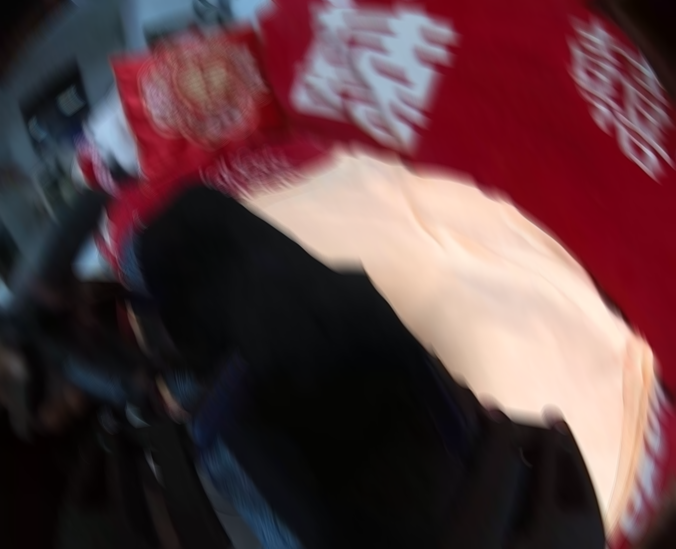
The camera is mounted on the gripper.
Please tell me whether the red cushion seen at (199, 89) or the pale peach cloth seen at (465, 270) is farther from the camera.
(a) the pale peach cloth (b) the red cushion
b
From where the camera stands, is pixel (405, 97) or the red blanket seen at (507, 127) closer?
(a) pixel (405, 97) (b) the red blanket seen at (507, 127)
b
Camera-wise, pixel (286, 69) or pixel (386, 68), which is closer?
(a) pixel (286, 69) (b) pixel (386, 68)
b
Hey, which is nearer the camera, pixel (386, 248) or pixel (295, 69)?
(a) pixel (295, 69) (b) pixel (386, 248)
b
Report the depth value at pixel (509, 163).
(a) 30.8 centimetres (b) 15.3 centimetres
a
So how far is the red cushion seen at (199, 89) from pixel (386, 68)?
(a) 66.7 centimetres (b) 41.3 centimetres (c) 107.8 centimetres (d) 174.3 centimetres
b
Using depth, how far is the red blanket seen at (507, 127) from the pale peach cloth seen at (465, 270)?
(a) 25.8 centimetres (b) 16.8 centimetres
a
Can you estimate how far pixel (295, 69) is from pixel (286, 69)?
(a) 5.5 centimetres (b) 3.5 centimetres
b
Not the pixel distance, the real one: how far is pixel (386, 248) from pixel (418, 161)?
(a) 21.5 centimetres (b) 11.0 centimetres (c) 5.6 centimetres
a
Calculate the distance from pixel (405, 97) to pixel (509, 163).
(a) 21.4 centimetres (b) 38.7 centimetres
a
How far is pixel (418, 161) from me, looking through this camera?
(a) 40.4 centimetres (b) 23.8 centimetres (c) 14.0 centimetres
a
